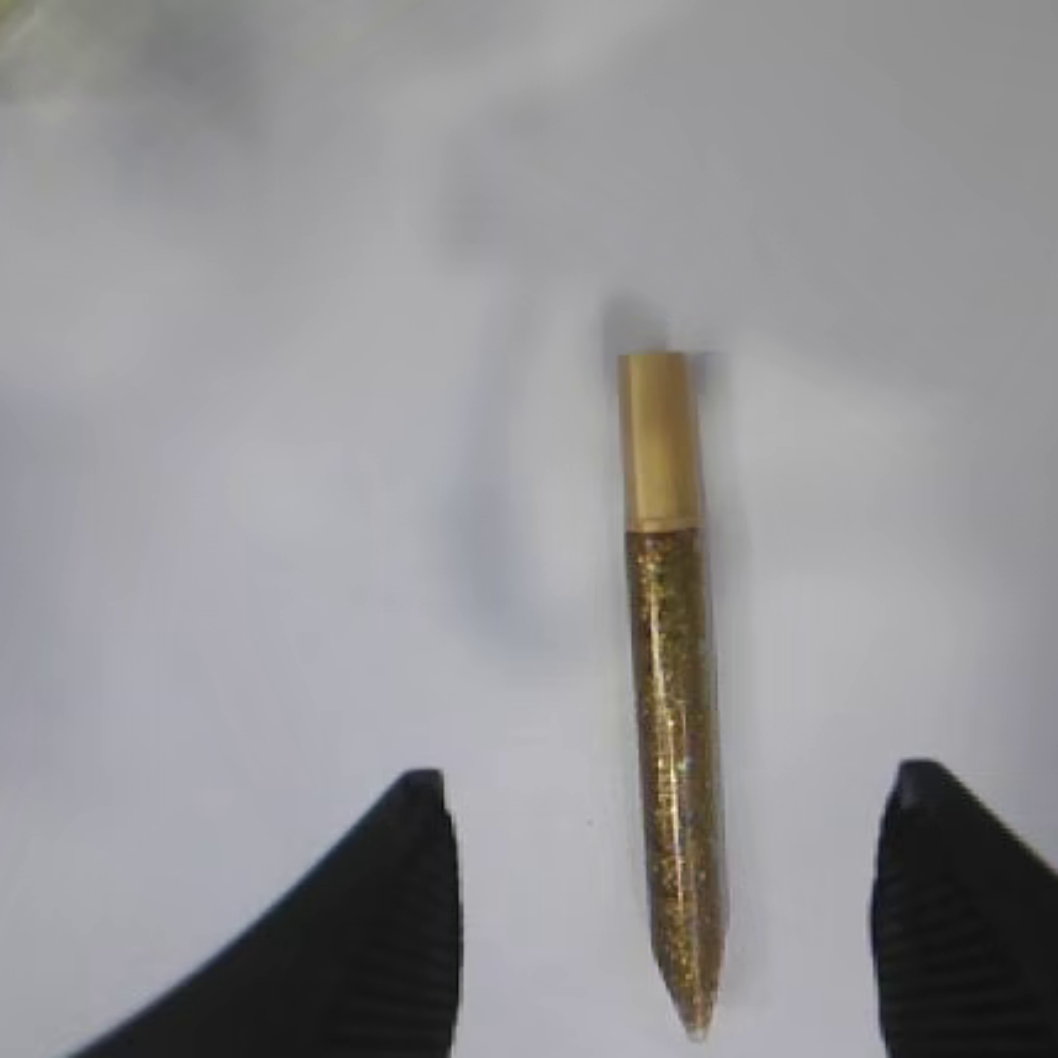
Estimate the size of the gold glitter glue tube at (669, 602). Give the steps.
Real span ≈ 12.9 cm
Edges: (653, 352), (697, 1039)
Span in the image = sqrt((697 - 653)^2 + (1039 - 352)^2) = 688 px
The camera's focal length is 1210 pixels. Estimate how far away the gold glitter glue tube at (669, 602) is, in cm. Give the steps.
Depth = focal length * real span / span in the image = 1210 * 12.9 / 688 = 22.7 cm
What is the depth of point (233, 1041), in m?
0.073
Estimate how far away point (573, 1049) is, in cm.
24.5
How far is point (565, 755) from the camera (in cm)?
23.7
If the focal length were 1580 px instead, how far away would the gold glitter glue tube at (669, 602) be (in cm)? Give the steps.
Depth = focal length * real span / span in the image = 1580 * 12.9 / 688 = 29.6 cm
